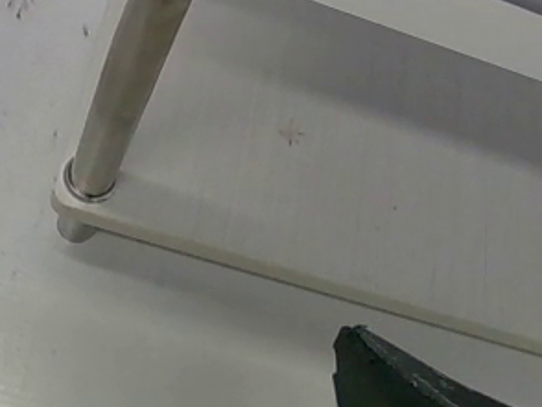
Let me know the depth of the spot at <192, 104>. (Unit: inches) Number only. 17.1
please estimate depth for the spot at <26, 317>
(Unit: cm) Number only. 40.9
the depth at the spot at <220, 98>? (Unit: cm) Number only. 44.3
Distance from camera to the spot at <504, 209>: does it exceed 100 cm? no
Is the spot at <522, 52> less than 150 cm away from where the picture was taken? yes
